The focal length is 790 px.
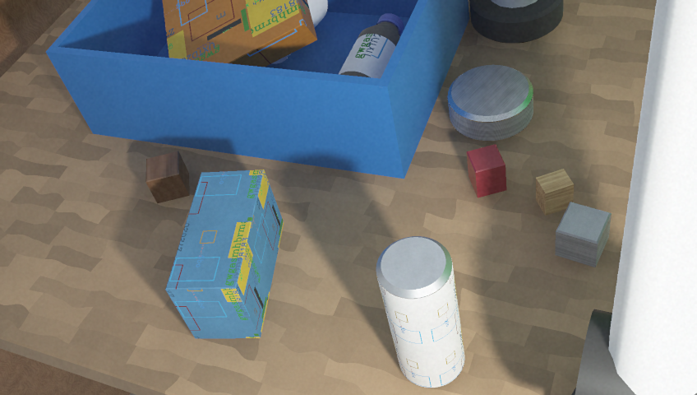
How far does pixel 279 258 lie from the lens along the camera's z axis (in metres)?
0.740

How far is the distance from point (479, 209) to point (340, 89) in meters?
0.171

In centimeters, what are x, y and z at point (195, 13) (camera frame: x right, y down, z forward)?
(-17.1, -20.5, 87.7)

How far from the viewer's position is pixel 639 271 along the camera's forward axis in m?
0.410

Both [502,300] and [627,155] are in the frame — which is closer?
[502,300]

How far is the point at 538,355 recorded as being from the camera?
0.627m

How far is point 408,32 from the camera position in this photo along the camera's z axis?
0.736 meters

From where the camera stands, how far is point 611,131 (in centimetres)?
77.2

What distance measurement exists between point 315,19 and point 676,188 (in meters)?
0.623

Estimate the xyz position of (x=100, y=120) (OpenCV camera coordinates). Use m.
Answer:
(-0.279, -0.087, 0.886)

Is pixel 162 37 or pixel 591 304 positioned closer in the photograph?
pixel 591 304

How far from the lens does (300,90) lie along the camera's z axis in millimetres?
733

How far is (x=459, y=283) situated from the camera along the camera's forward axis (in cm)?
68.6

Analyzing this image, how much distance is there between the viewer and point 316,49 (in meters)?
0.938

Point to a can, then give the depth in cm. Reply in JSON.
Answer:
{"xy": [491, 103], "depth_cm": 77.7}

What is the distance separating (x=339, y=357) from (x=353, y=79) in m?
0.244

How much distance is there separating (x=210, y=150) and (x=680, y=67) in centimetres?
60.1

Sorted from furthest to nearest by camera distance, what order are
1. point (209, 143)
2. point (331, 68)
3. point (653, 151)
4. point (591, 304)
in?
point (331, 68) → point (209, 143) → point (591, 304) → point (653, 151)
